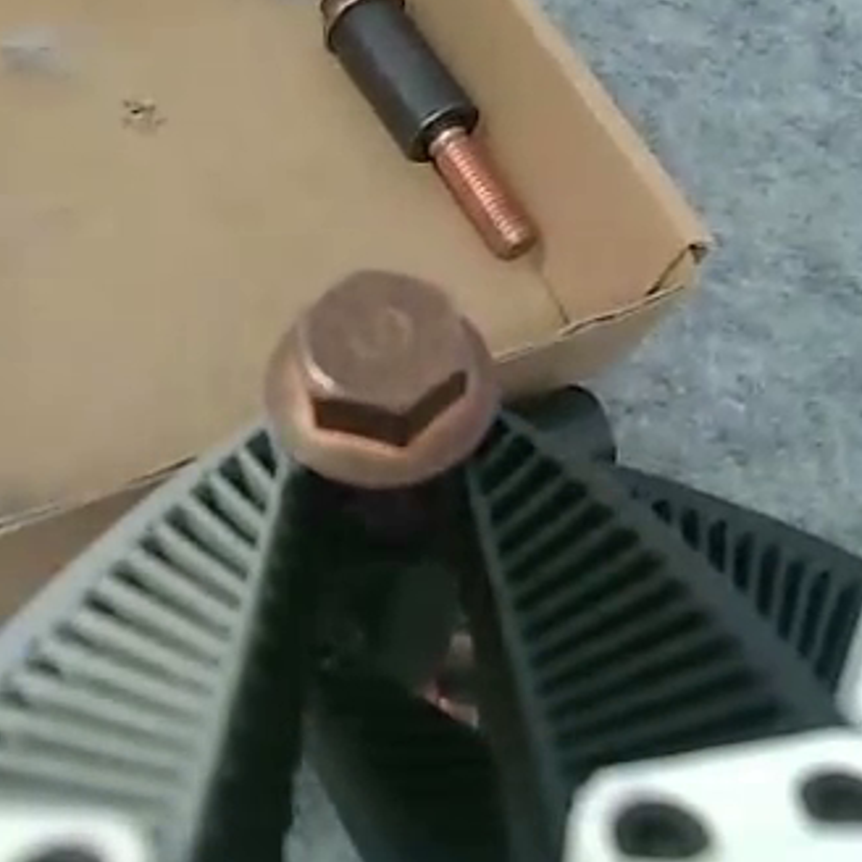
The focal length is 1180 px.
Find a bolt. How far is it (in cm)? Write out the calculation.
Position in the image: (390, 371)
Edges: (298, 460), (464, 314)
Apparent size = √((464 − 298)² + (460 − 314)²) = 221 px
True size ≈ 2.1 cm
Depth = focal length × true size ÷ apparent size = 1180 × 2.1 ÷ 221 = 11.2 cm
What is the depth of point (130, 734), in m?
0.080
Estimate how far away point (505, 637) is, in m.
0.092
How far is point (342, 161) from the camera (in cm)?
27.7
